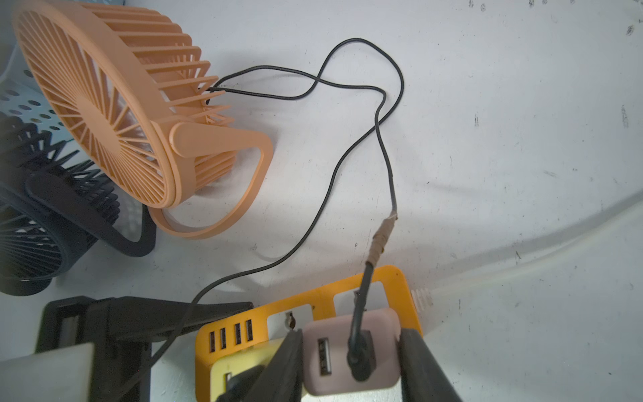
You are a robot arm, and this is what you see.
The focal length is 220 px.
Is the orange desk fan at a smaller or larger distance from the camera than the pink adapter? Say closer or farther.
Farther

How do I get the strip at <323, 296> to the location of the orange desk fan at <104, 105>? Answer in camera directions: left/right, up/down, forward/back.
Left by 5.4 in, up by 4.6 in and back by 0.6 in

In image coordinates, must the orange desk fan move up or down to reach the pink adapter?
Down

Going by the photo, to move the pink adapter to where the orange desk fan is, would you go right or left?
Left

